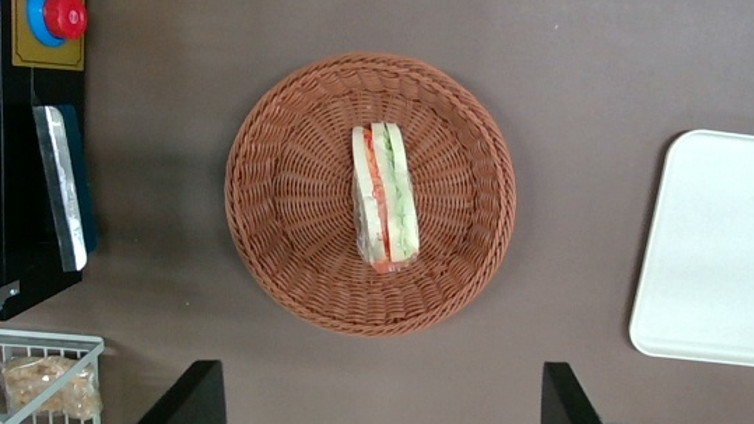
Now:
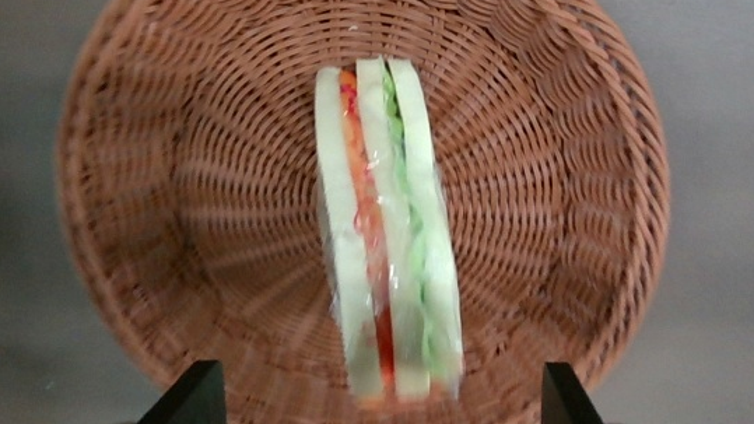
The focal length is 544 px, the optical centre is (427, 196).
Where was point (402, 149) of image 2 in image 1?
[392, 163]
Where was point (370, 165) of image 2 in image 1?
[378, 170]
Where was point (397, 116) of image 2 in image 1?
[390, 149]
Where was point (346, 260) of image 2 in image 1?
[368, 209]
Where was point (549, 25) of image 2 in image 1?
[457, 109]
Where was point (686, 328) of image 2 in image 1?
[543, 264]
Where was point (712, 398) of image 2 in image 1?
[561, 305]
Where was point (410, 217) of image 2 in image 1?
[396, 192]
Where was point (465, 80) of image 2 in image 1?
[422, 132]
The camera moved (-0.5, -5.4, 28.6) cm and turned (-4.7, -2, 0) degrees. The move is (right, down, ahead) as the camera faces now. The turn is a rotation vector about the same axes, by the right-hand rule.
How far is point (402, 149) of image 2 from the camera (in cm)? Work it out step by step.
In image 1: (392, 163)
Lens distortion: small
Corrected for the turn = (392, 163) rotated by (4.7, 2, 0) degrees = (411, 118)
Shift in y = 118 - 149 = -31 px
Pixels from centre = 118 - 196 = -78 px
Depth = (focal length * move down - pixels from centre * move ahead) / shift = (544 * (-5.4) - (-78) * 28.6) / (-31) = (-2937.6 - (-2230.8)) / (-31) = -706.8 / (-31) = 22.8 cm
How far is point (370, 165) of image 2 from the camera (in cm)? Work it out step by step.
In image 1: (378, 170)
Lens distortion: small
Corrected for the turn = (378, 170) rotated by (4.7, 2, 0) degrees = (397, 125)
Shift in y = 125 - 165 = -40 px
Pixels from centre = 125 - 196 = -71 px
Depth = (focal length * move down - pixels from centre * move ahead) / shift = (544 * (-5.4) - (-71) * 28.6) / (-40) = (-2937.6 - (-2030.6)) / (-40) = -907 / (-40) = 22.7 cm
